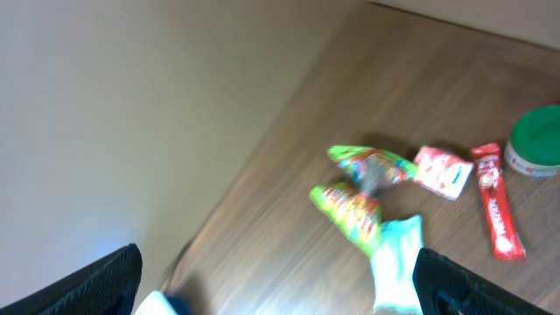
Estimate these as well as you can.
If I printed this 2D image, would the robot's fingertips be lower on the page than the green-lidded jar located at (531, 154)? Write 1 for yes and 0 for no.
1
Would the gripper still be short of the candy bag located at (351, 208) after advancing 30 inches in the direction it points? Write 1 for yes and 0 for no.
0
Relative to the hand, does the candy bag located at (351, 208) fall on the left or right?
right
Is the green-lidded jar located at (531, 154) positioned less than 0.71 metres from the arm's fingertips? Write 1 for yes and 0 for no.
1
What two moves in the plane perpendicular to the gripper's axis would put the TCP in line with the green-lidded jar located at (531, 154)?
11.7 inches right and 2.5 inches down
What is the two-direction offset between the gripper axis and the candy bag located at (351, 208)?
4.5 inches right and 7.5 inches down
